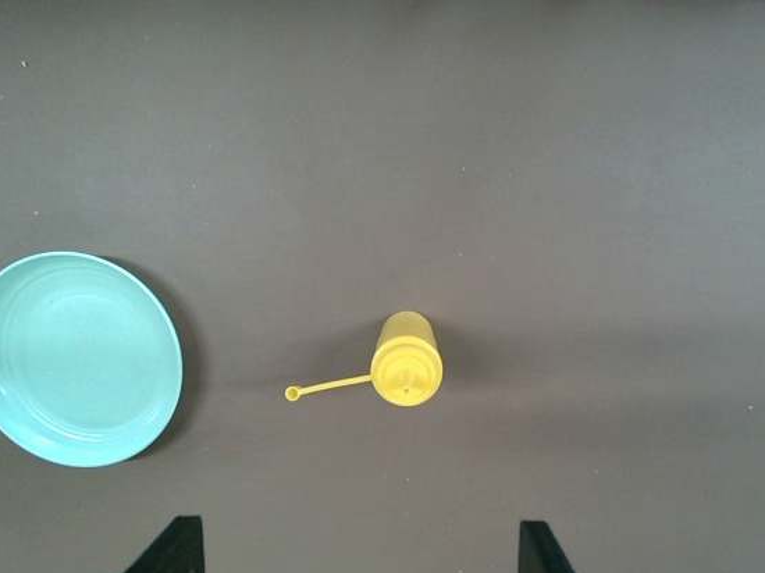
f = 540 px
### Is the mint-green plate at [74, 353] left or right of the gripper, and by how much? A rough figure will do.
My estimate is 29 cm left.

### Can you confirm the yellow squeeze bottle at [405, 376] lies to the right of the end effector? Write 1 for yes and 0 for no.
1

